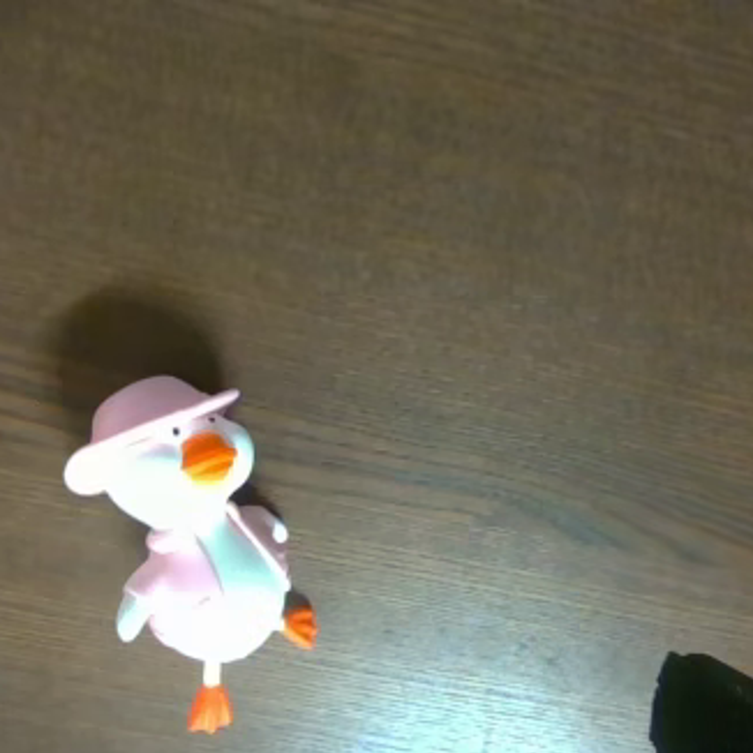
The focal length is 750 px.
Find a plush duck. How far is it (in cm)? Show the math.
Location: (165, 458)
Endpoints: (133, 383), (230, 662)
Apparent size = √((230 - 133)² + (662 - 383)²) = 295 px
Physical size ≈ 10.4 cm
Distance from the camera = focal length · physical size / apparent size = 750 · 10.4 / 295 = 26.4 cm
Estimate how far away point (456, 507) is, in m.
0.310
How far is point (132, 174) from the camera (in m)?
0.284
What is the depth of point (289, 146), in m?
0.287
